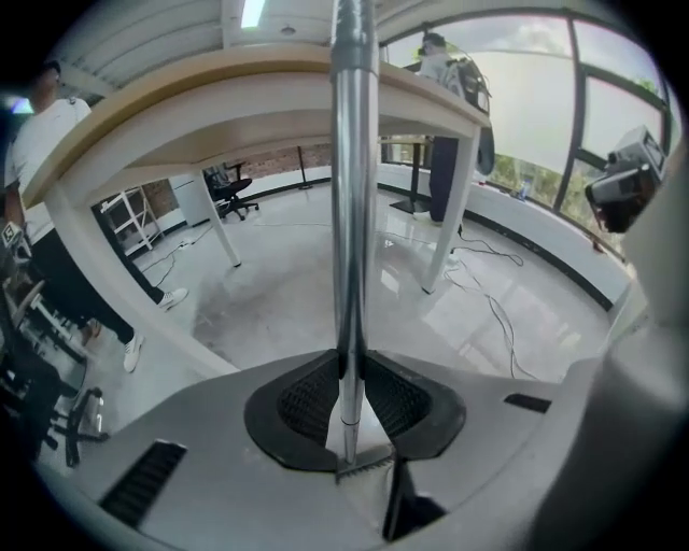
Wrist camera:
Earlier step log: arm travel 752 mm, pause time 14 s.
Not the pixel distance, the real one: how far is the spot at pixel <352, 194> from the spot at <429, 164>?
2.561 meters
Compute the depth of the spot at pixel <352, 194> in camera coordinates.
0.061 meters
is the spot at <324, 234> more distant from the lens than the spot at <482, 353>
Yes or no?
Yes
Note to self: check how much farther the spot at <429, 164> is from the camera than the spot at <357, 264>.
1.748 meters
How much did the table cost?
Can't tell from the photo
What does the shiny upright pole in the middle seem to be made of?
Metal
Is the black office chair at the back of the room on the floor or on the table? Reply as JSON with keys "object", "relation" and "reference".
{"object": "black office chair", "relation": "on", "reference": "floor"}
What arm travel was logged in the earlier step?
752 mm
